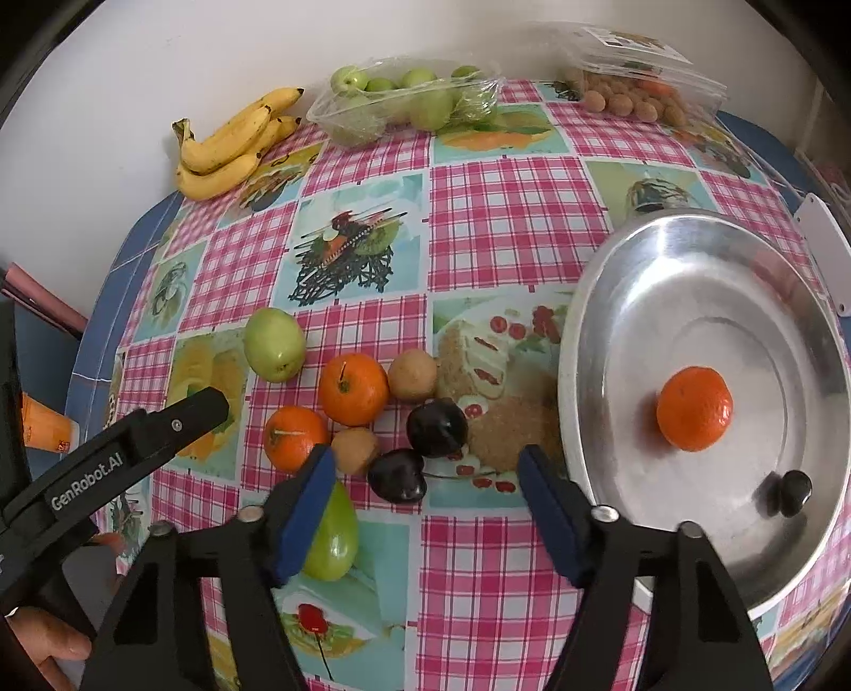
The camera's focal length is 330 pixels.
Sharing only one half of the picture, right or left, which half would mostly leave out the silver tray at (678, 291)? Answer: Left
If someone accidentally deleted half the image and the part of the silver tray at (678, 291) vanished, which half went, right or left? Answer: Right
